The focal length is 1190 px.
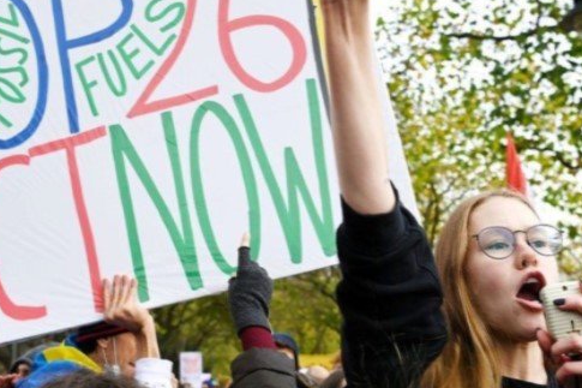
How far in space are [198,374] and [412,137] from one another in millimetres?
5750

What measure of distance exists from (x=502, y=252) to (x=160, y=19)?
1868 millimetres

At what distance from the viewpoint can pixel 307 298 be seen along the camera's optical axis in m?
41.6

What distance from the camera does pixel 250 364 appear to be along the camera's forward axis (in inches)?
96.5

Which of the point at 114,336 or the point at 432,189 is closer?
the point at 114,336

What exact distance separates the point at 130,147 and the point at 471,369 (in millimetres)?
1795

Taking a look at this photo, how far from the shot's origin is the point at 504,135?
1502 centimetres

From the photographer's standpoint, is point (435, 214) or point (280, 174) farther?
point (435, 214)

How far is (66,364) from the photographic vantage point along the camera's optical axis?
127 inches

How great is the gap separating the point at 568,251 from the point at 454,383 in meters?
28.5

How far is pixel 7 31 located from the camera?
3799 millimetres

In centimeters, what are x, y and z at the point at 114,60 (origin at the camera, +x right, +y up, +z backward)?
(-56, 42, -378)

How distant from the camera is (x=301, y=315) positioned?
140 ft

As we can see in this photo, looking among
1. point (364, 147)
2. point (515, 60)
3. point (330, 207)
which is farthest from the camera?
point (515, 60)

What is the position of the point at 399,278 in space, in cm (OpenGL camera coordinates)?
(18, -14, -196)

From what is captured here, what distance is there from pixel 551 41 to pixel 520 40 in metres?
0.44

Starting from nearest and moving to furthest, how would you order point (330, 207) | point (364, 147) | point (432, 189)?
point (364, 147)
point (330, 207)
point (432, 189)

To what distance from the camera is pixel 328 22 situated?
2.02 m

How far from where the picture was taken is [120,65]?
377 cm

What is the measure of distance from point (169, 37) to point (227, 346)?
1955 inches

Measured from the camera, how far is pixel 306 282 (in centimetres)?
3795

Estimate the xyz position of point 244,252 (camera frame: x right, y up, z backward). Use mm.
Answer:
(-123, -155, -3125)
